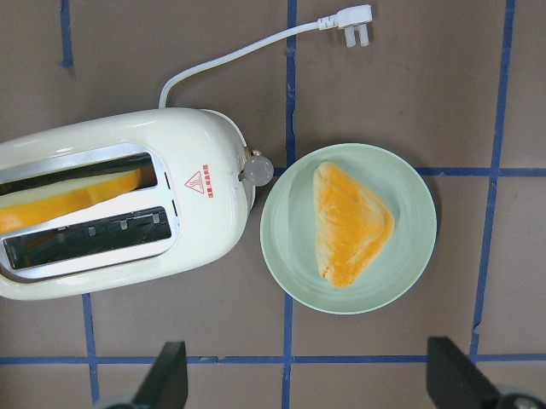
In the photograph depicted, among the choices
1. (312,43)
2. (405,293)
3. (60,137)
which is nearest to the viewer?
(60,137)

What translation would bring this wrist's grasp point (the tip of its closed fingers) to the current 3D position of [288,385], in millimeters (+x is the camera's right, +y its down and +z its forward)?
(3, 175, 345)

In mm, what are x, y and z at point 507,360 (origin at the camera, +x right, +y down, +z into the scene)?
(295, 205, 504)

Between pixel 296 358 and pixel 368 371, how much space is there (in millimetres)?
95

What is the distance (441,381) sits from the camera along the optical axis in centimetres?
13.3

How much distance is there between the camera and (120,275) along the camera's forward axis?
0.311m

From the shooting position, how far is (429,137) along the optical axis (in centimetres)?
45.0

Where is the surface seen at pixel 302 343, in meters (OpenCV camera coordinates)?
(0.031, 0.178, 0.494)

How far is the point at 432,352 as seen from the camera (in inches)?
5.53

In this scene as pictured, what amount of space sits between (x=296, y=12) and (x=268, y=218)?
0.226 meters

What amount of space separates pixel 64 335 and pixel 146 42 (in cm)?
36.5

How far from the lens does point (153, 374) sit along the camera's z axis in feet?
0.393

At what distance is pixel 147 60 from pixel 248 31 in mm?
114

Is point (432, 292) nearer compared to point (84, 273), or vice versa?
point (84, 273)

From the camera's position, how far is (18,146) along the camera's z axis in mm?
291

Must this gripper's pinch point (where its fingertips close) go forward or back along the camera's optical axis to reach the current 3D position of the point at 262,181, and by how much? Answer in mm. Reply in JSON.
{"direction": "forward", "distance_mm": 160}

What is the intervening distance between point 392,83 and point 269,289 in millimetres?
278

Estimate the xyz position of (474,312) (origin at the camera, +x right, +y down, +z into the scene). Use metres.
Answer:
(0.245, 0.138, 0.491)

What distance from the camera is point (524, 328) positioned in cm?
49.6

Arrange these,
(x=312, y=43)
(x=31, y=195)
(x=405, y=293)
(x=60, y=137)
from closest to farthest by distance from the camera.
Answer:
(x=31, y=195)
(x=60, y=137)
(x=312, y=43)
(x=405, y=293)

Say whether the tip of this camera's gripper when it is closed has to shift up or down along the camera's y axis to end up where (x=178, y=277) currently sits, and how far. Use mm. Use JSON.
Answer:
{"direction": "down", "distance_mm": 31}

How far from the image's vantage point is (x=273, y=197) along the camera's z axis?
0.444 metres

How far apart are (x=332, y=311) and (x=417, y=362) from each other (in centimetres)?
14.1

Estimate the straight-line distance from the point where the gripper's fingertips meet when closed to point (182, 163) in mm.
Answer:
183

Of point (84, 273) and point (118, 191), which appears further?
point (84, 273)

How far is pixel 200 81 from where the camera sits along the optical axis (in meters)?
0.432

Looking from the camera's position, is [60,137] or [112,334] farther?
[112,334]
